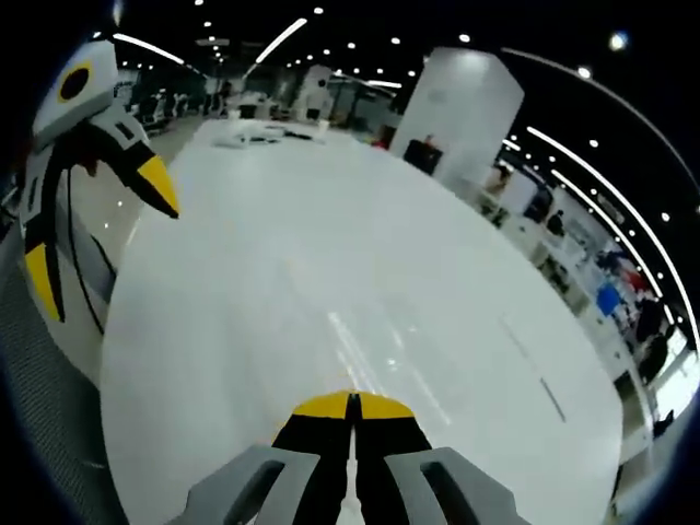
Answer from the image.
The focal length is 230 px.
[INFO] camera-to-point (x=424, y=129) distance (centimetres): 226.7
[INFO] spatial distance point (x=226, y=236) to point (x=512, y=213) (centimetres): 235.7
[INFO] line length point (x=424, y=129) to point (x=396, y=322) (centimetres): 283.2
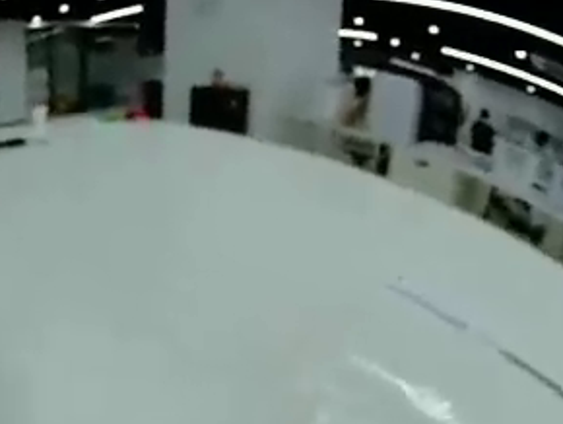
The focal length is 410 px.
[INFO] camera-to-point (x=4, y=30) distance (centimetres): 424.1
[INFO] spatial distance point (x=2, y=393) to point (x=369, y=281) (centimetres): 38.8
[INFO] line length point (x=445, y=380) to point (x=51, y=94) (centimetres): 580.2
